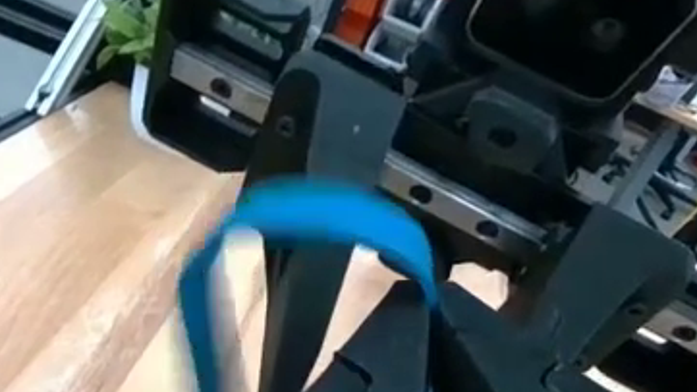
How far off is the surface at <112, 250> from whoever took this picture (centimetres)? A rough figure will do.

Around 41 centimeters

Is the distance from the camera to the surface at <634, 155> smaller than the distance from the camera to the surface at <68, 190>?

No

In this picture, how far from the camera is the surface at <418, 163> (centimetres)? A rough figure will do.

Around 18 centimeters

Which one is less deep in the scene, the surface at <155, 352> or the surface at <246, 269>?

The surface at <155, 352>

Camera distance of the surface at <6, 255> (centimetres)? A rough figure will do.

Around 38 centimeters

